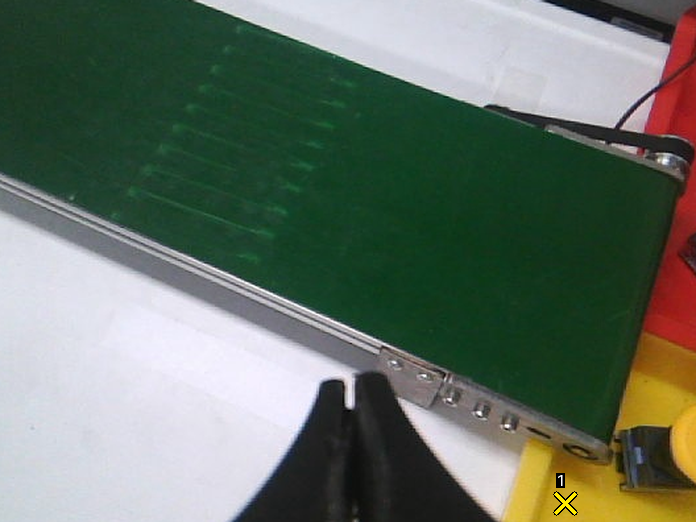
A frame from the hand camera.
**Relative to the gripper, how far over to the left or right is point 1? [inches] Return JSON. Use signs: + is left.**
{"left_in": -4.4}

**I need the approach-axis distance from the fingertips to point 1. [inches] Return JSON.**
{"value_in": 6.8}

